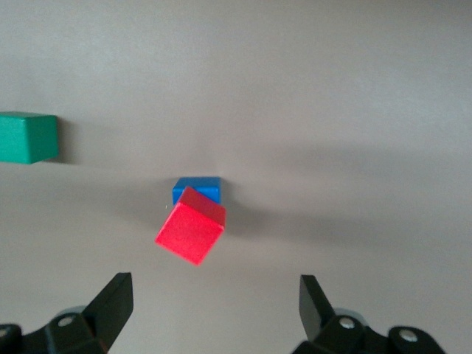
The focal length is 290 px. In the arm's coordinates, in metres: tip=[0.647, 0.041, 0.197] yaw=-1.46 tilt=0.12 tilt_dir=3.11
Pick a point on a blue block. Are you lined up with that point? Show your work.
Blue block: at (209, 186)
Where the gripper would land: (230, 190)
Gap right in the image ~ -0.021 m
Gap up in the image ~ 0.015 m
Image right, in the arm's axes = (cos(yaw), sin(yaw)) = (cos(-1.46), sin(-1.46)) = (0.111, -0.994)
Image up, in the arm's axes = (-sin(yaw), cos(yaw)) = (0.994, 0.111)
Move = gap right * image right + gap up * image up = -0.021 * (0.111, -0.994) + 0.015 * (0.994, 0.111) = (0.013, 0.023) m
New position = tip + move = (0.647, 0.041) + (0.013, 0.023) = (0.660, 0.064) m
Distance to move = sqrt(0.013**2 + 0.023**2) = 0.026 m
Lined up (within 0.02 m)? 0.026 >= 0.02, so no
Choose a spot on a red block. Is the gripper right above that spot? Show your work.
Red block: at (194, 226)
Where the gripper would land: (230, 190)
Gap right in the image ~ -0.031 m
Gap up in the image ~ -0.011 m
Image right, in the arm's axes = (cos(yaw), sin(yaw)) = (cos(-1.46), sin(-1.46)) = (0.111, -0.994)
Image up, in the arm's axes = (-sin(yaw), cos(yaw)) = (0.994, 0.111)
Move = gap right * image right + gap up * image up = -0.031 * (0.111, -0.994) + (-0.011) * (0.994, 0.111) = (-0.014, 0.030) m
New position = tip + move = (0.647, 0.041) + (-0.014, 0.030) = (0.633, 0.071) m
Distance to move = sqrt((-0.014)**2 + 0.030**2) = 0.033 m
Lined up (within 0.02 m)? 0.033 >= 0.02, so no
